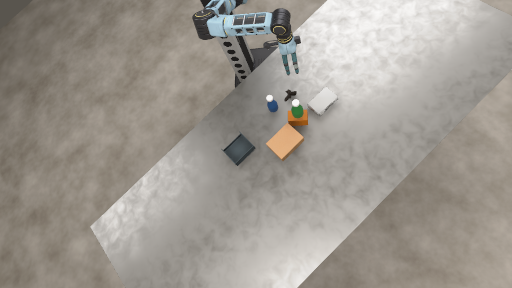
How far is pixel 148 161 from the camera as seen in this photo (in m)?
2.56

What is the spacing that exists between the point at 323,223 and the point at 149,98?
216.2 centimetres

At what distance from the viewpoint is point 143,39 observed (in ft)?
9.92

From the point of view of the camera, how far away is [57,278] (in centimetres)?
241.3

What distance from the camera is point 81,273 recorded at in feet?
7.80

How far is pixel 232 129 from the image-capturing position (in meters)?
1.58

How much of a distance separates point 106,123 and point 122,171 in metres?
0.57

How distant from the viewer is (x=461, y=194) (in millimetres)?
1912

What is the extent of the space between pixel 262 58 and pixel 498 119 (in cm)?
179.8

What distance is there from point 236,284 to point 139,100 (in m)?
2.12

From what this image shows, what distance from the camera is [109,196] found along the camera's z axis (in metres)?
2.54

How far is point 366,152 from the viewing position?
1379 millimetres

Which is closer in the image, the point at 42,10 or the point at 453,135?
the point at 453,135

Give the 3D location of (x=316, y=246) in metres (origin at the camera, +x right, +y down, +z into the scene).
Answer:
(0.284, 0.481, 1.304)

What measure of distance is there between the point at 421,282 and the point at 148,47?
10.404 ft

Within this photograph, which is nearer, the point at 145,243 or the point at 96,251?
the point at 145,243

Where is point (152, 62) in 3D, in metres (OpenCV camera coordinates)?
(-1.078, -0.849, 2.898)

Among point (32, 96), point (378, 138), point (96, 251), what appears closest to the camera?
point (378, 138)

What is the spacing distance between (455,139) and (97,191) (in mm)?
3014

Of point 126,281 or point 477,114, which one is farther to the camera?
point 477,114

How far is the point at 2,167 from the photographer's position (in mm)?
2937

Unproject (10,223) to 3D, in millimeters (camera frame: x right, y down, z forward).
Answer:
(-2383, 772, 2699)

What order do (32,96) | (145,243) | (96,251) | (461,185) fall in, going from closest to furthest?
(145,243) < (461,185) < (96,251) < (32,96)
